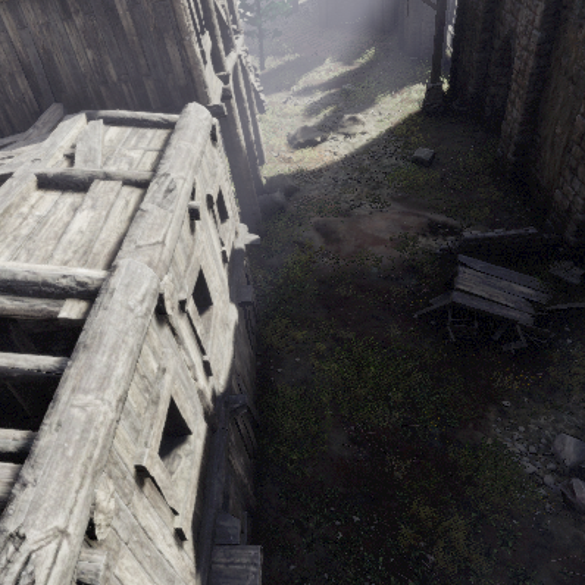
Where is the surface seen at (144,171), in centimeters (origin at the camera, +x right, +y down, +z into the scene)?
(-225, -184, 679)

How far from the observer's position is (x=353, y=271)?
1333 cm

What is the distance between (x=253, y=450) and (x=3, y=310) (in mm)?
5304

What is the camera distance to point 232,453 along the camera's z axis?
23.4 ft

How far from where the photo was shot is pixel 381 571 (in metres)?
7.66

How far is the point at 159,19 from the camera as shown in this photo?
860 centimetres

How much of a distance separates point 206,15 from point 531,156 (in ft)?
34.8

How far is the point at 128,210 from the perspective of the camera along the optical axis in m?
5.91

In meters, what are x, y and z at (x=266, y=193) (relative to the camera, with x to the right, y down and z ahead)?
(-0.98, -3.55, 16.47)

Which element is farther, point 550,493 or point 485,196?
point 485,196

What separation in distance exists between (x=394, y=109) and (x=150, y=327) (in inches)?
758

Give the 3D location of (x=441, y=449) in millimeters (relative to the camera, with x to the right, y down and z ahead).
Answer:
(2649, 2821, 9200)

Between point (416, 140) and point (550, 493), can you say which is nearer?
point (550, 493)

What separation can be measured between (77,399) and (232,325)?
463cm

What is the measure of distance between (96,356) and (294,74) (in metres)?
23.9

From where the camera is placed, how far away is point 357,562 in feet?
25.6

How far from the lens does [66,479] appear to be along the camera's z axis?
116 inches

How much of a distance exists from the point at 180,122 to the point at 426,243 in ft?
28.7

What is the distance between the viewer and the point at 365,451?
9121 millimetres

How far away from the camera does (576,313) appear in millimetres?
11279

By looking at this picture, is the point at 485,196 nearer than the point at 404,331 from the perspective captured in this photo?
No

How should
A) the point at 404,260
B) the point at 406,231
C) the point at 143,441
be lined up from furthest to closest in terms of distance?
1. the point at 406,231
2. the point at 404,260
3. the point at 143,441

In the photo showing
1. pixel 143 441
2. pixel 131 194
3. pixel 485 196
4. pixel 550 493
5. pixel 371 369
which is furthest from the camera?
pixel 485 196
